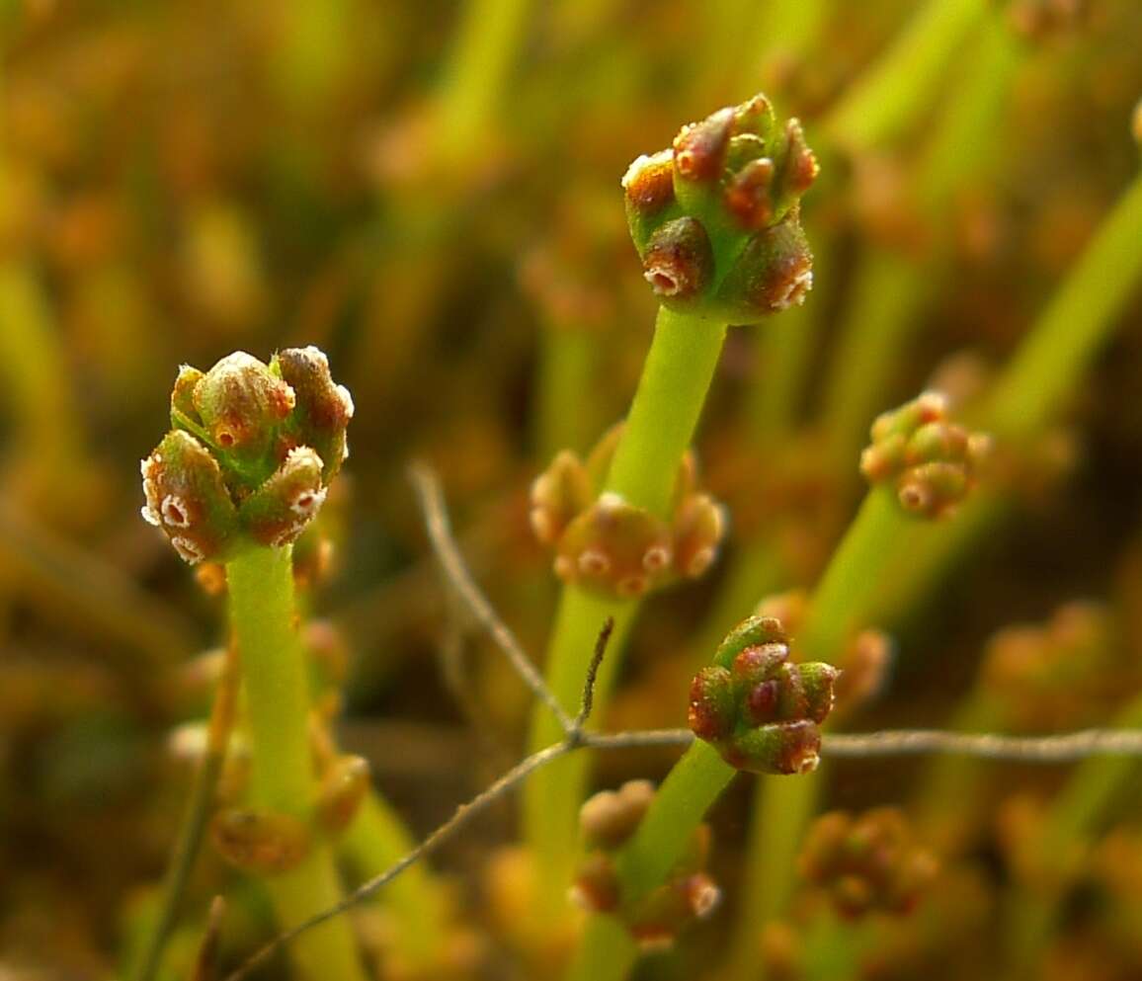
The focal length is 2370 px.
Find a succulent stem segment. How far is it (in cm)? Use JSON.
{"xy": [701, 290], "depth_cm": 4.8}
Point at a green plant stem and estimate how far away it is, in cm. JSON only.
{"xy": [587, 614], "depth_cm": 5.8}
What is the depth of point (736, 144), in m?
0.05
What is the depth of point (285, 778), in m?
0.06
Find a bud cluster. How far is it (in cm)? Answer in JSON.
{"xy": [725, 216], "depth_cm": 4.8}
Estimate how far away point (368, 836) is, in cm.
6.5
